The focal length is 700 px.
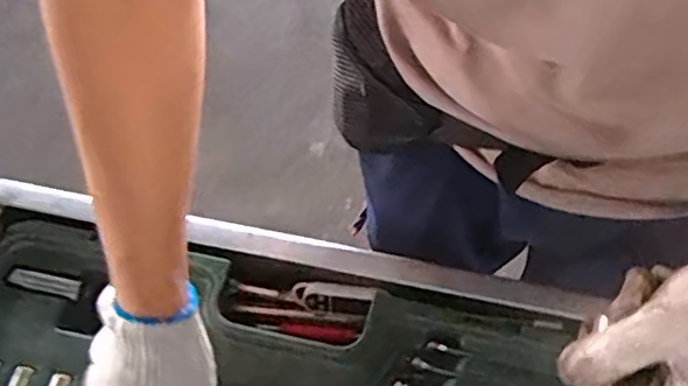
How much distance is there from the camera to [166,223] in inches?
17.94

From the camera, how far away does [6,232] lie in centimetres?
66.8

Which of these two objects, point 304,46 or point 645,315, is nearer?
point 645,315

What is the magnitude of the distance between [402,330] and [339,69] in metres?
0.23

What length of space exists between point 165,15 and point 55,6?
0.06 metres

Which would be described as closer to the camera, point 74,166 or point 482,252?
point 482,252

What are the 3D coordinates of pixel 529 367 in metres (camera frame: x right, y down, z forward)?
(0.161, 0.151, 0.591)

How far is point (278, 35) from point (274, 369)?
4.995 feet

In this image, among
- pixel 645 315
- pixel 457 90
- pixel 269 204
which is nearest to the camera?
pixel 645 315

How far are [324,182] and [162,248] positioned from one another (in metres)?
1.24

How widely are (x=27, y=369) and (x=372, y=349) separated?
294 millimetres

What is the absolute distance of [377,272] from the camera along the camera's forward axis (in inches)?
24.77

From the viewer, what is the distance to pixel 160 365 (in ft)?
1.56

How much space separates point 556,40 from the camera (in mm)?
296

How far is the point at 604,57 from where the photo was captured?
11.26 inches

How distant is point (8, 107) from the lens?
2.05 m

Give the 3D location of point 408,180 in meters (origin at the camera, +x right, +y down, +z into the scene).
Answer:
(0.058, -0.011, 0.626)

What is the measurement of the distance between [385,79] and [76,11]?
0.26 metres

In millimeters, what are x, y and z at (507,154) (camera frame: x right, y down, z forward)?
(117, -27, 495)

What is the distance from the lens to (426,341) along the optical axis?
1.973ft

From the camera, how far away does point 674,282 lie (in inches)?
14.23

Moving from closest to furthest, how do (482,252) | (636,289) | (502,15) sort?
1. (502,15)
2. (636,289)
3. (482,252)

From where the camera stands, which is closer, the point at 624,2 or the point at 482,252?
the point at 624,2
